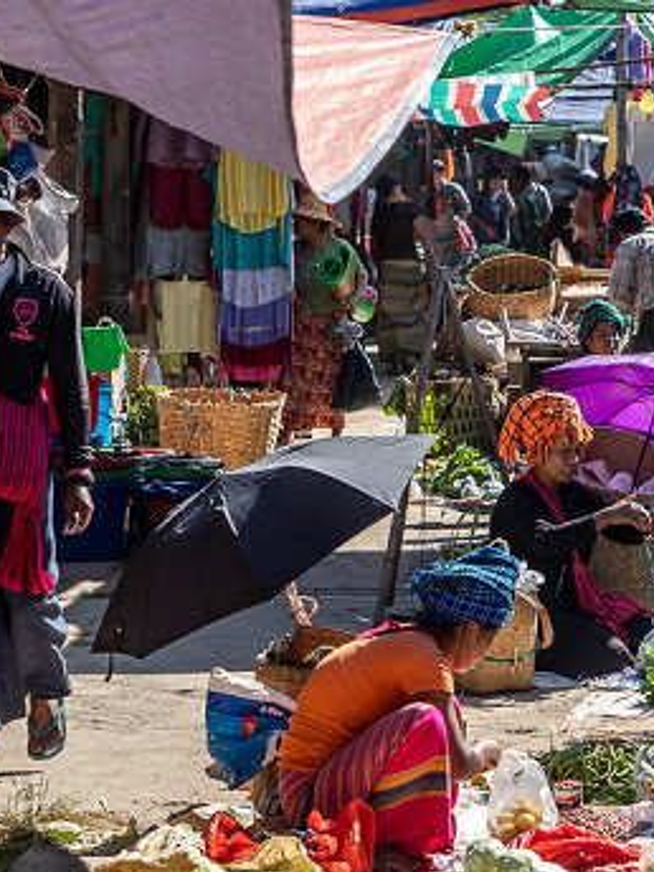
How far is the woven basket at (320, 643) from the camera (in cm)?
621.1
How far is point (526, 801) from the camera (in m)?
5.76
